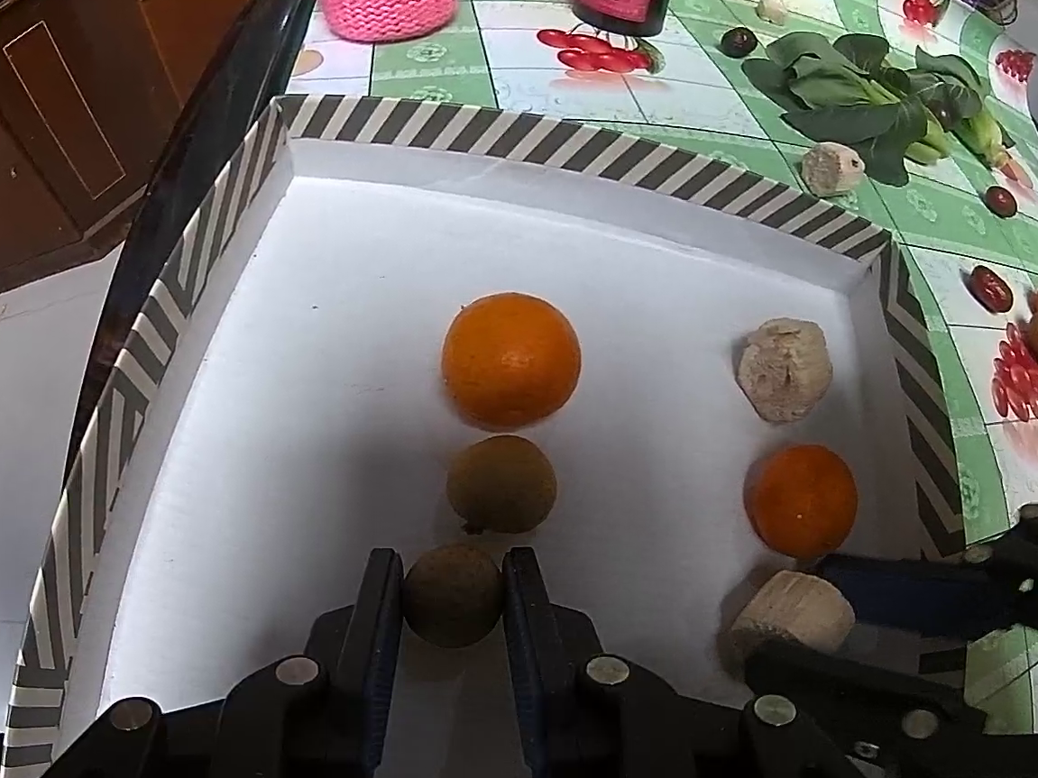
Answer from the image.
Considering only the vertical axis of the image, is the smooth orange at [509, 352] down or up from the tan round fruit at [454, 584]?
Up.
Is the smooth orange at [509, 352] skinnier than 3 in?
Yep.
